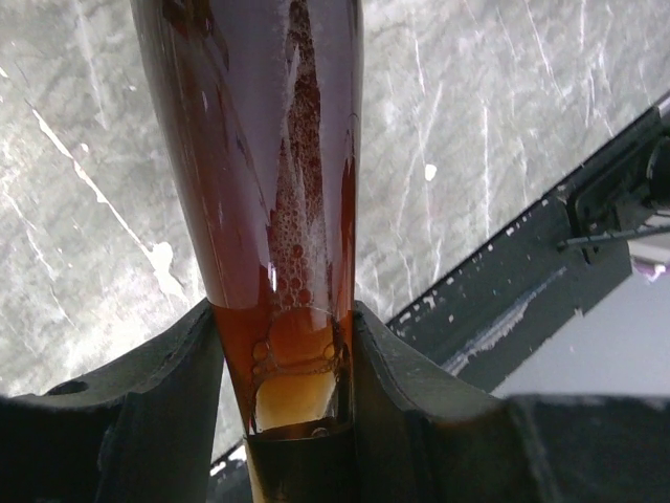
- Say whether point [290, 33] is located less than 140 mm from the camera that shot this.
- Yes
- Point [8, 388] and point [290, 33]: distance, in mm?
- 229 mm
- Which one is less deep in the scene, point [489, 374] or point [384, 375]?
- Point [384, 375]
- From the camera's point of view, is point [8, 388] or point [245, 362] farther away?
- Point [8, 388]
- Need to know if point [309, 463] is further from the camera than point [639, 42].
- No
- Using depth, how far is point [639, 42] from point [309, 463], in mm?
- 402 mm
